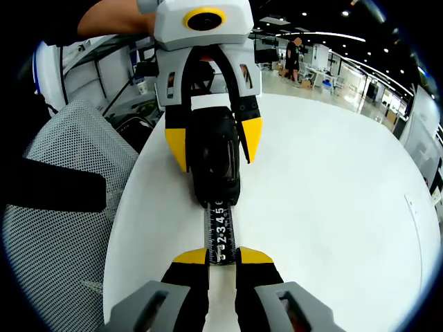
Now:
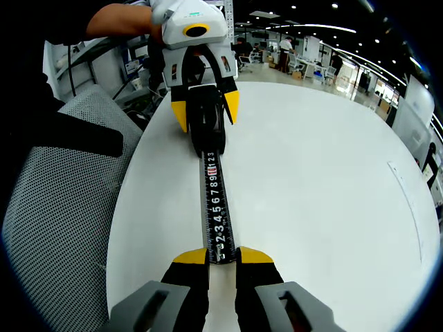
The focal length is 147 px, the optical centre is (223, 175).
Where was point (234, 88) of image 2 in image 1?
[257, 114]
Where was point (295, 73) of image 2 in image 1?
[305, 82]
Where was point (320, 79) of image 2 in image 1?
[329, 89]
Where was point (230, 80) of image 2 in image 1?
[251, 101]
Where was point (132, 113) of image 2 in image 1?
[135, 119]
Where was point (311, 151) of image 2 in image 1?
[337, 198]
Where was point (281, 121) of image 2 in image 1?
[304, 153]
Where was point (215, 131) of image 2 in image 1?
[227, 179]
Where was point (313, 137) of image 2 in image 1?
[339, 176]
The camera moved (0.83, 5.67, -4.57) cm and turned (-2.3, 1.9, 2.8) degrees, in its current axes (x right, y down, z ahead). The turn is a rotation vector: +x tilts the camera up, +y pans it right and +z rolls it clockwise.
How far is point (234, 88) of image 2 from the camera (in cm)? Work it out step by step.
Match in image 1: (257, 114)
Lens distortion: too large to triangulate
Depth by eye ~ 17.7 cm
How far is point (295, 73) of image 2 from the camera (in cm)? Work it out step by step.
Match in image 1: (305, 82)
Lens distortion: too large to triangulate
Depth by eye ~ 286.3 cm
